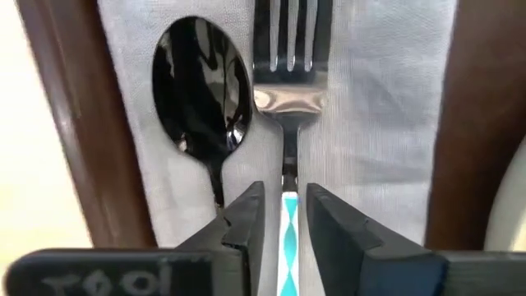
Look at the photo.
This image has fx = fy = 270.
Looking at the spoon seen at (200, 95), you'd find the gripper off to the right in this shot.
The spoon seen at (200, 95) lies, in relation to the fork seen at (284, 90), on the left side of it in the image.
